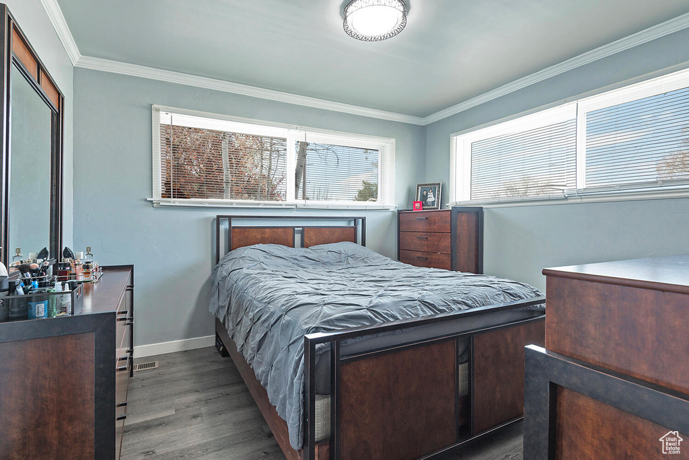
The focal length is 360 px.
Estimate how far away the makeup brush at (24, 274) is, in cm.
132.9
